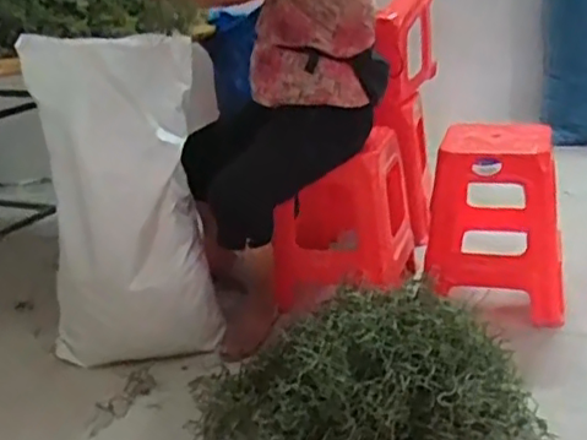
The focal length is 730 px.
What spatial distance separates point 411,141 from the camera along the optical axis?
2.136 meters

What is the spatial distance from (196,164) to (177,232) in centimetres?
34.1

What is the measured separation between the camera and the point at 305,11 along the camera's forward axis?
1646 mm

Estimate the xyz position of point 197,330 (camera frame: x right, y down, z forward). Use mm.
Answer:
(-224, 259, 1711)

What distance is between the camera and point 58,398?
164.9 cm

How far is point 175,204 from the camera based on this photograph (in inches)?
66.18

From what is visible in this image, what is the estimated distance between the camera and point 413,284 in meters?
1.448

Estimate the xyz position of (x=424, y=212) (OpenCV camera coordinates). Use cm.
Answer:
(40.3, -2.3, 221.4)

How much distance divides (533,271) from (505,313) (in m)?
0.122

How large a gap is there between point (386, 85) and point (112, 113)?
0.708m

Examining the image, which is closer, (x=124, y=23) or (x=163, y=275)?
(x=163, y=275)

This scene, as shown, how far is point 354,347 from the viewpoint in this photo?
1324 mm

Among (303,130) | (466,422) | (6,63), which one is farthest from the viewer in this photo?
(6,63)

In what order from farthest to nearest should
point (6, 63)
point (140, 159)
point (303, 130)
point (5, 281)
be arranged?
point (5, 281) → point (6, 63) → point (303, 130) → point (140, 159)

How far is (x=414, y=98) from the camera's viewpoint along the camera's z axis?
2.160 metres

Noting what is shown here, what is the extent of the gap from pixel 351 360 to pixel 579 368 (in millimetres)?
522

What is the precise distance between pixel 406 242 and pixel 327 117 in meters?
0.475

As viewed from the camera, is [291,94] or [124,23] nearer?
[291,94]

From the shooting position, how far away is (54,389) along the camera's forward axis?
66.22 inches

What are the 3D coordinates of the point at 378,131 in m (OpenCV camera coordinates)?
(0.216, -0.225, 1.842)

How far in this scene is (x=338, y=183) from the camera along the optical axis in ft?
5.920

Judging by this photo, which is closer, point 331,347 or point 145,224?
point 331,347

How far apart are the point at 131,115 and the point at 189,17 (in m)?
0.410
